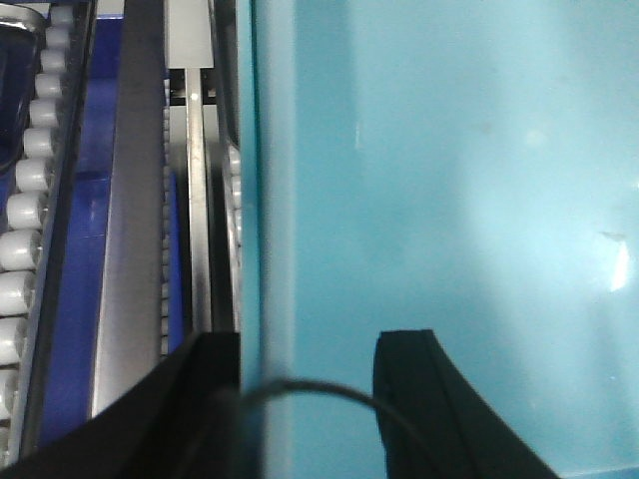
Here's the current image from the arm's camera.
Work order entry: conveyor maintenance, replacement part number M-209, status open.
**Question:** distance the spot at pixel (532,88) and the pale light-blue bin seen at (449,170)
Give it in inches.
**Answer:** 2.0

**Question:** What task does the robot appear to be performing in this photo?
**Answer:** The gripper appears to be positioned over a pale blue bin, possibly to pick up or place an item.

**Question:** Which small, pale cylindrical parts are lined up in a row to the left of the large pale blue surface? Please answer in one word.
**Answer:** Rollers

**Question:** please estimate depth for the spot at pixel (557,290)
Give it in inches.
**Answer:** 7.6

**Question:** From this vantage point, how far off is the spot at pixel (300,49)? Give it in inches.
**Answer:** 8.2

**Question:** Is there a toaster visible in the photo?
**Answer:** No, there is not.

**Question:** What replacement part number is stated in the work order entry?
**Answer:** M-209

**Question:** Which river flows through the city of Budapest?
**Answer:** The Danube flows through Budapest.

